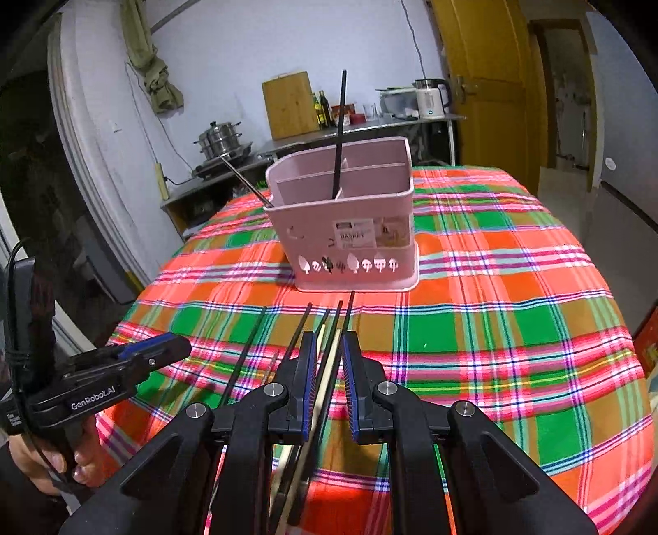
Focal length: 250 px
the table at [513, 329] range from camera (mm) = 184
